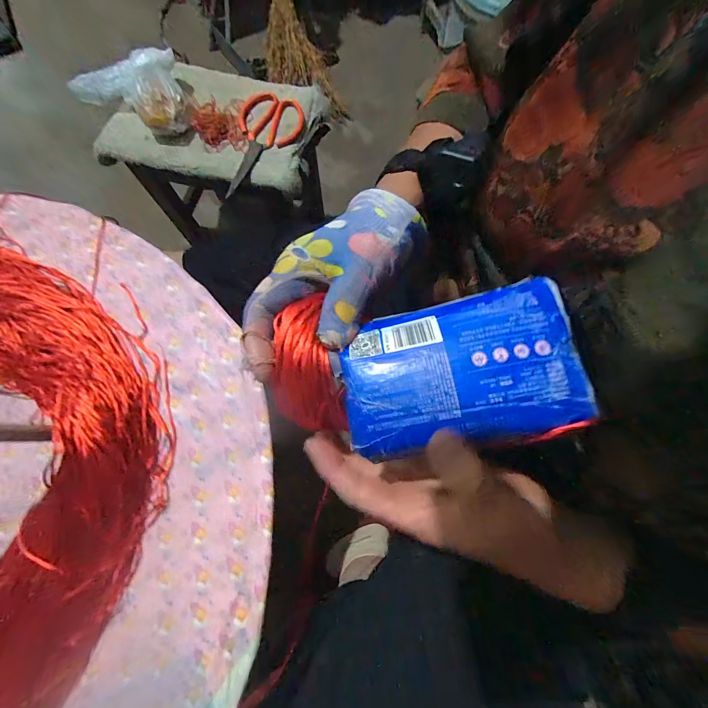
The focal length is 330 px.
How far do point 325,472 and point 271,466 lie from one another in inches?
5.66

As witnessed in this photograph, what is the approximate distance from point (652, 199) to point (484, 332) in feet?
0.28

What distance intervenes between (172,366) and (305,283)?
23.5cm

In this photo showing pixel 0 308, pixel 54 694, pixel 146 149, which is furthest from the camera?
pixel 146 149

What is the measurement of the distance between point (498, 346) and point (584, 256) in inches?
2.24

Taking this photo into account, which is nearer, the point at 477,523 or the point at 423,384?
the point at 423,384

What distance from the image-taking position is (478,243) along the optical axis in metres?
0.24

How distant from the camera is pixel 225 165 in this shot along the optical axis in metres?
0.52

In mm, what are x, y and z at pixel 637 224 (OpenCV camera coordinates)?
(119, -54, 137)

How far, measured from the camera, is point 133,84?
19.80 inches

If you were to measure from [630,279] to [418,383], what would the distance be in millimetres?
101

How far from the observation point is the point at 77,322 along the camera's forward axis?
0.35 meters

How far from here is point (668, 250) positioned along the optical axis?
0.13m

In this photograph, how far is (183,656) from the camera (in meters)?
0.30

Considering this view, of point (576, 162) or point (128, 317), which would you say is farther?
point (128, 317)

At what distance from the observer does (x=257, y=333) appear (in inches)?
7.56

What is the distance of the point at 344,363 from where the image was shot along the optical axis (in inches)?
7.24

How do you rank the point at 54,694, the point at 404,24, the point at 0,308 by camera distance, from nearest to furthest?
the point at 54,694, the point at 0,308, the point at 404,24

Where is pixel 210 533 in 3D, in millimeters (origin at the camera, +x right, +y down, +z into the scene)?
(-140, 176, 321)

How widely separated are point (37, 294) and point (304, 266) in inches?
13.80

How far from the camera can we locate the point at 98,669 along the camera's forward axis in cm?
30.1

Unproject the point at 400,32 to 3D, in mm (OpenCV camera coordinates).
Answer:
(144, -998, 1015)

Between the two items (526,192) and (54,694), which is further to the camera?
(54,694)
